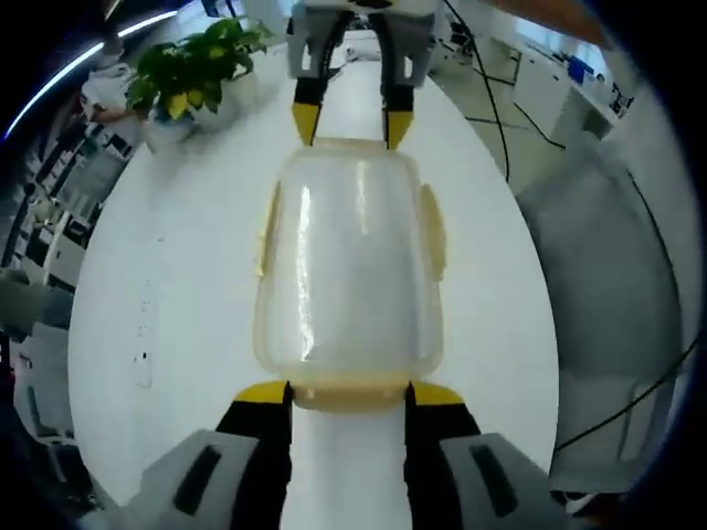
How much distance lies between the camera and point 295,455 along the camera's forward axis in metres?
0.190

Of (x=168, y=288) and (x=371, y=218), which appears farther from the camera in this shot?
(x=168, y=288)

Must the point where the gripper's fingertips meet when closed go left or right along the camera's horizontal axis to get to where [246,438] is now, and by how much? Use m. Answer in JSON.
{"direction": "left", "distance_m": 0.032}

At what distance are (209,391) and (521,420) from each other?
374mm

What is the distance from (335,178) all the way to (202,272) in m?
0.233

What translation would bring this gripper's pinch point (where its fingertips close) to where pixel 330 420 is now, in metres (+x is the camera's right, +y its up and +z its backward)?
(-0.019, -0.098, -0.079)

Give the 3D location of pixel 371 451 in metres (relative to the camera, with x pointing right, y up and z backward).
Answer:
(0.020, -0.180, -0.186)

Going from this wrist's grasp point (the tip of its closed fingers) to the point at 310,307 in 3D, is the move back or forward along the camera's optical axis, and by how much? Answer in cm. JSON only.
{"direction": "forward", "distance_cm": 4.7}

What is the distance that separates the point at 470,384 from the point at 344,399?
0.540 ft

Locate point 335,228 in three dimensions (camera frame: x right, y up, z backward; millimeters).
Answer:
(-14, 38, -192)

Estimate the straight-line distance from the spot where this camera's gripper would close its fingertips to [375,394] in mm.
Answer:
25

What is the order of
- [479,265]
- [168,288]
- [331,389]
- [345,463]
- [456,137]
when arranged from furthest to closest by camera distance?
[456,137] → [168,288] → [479,265] → [345,463] → [331,389]

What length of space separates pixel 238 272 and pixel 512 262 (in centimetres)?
34.9

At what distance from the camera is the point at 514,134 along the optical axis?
1.481 meters

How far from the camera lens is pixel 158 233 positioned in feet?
1.113

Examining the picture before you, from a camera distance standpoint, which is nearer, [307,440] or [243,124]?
[307,440]

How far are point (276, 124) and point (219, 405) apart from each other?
1.694 ft

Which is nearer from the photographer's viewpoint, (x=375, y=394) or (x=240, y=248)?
(x=375, y=394)

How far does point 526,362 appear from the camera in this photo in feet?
0.640

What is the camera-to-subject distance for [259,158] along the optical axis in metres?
0.363

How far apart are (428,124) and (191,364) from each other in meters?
0.543

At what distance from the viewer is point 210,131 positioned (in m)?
0.462

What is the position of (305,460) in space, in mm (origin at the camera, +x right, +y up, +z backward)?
(-49, -200, -187)

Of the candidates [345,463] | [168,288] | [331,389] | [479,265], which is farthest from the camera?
[168,288]

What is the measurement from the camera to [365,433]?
19.5 cm

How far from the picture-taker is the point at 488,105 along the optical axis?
1614mm

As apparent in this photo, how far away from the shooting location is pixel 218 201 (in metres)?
0.336
